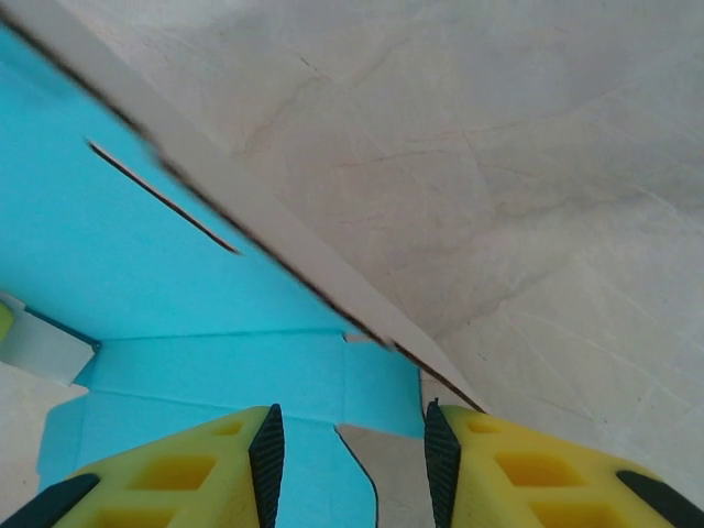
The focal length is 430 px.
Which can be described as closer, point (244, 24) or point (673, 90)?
point (673, 90)

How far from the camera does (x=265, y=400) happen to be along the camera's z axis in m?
0.172

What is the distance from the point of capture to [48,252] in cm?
16.6

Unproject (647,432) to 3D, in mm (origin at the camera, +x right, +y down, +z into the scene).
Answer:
(109, 61, 155)

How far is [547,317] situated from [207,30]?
1.005 feet

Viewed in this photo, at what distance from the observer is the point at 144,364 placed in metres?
0.215

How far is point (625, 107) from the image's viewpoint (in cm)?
16.7

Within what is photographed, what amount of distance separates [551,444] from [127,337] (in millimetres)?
217

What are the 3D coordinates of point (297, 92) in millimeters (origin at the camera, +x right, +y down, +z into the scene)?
(-30, -106, 264)

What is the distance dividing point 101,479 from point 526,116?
0.640 ft

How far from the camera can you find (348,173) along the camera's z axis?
23.8 centimetres

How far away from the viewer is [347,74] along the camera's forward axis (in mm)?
244

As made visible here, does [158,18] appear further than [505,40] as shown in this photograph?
Yes

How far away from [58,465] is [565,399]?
0.808ft

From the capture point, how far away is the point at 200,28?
1.064ft

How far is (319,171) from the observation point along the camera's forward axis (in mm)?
250

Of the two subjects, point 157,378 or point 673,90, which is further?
point 157,378
